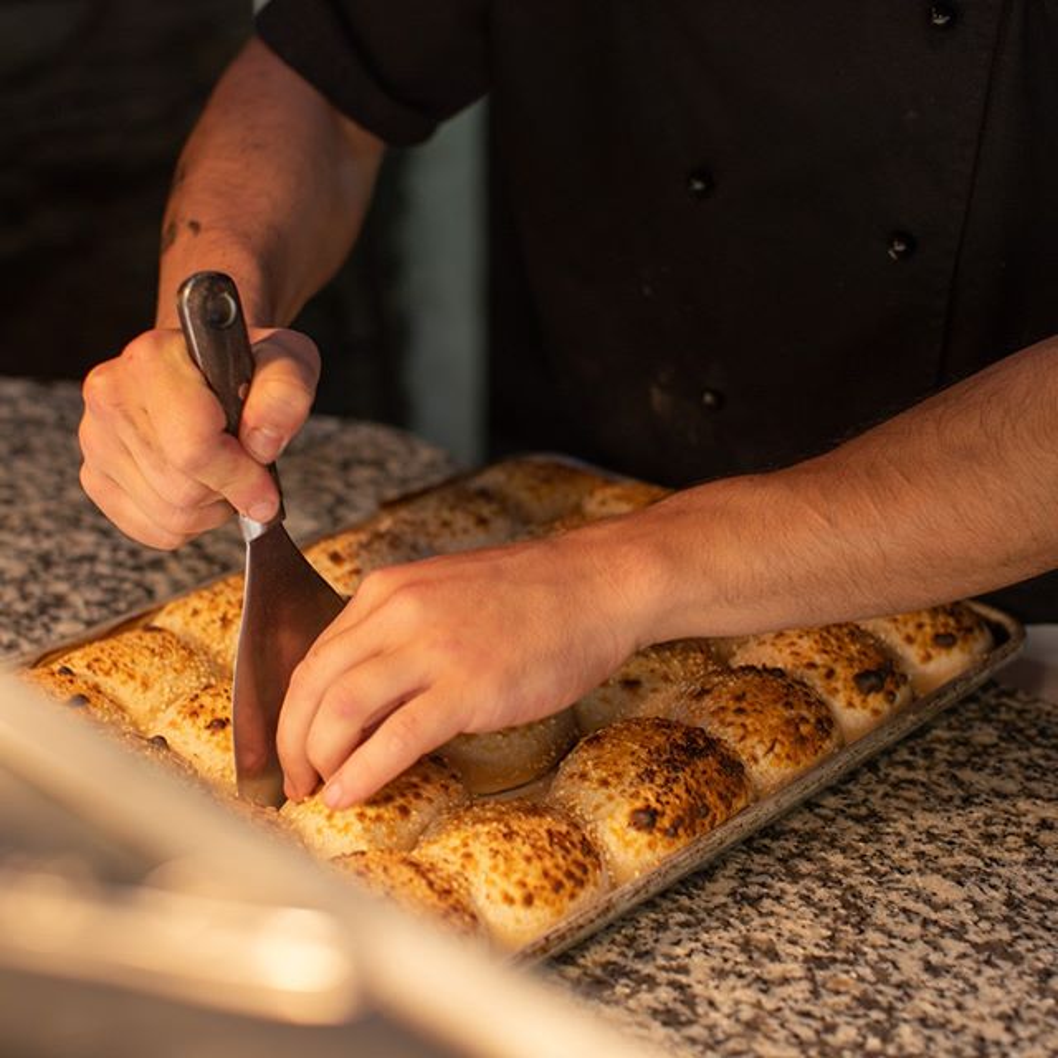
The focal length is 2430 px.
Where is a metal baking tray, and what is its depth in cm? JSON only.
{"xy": [786, 799], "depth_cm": 100.4}
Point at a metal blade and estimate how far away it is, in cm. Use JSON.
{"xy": [271, 653], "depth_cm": 101.5}
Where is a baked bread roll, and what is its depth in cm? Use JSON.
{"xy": [648, 791], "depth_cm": 99.1}
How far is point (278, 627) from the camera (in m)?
1.019
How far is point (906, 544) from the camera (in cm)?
99.4
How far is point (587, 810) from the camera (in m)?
0.992
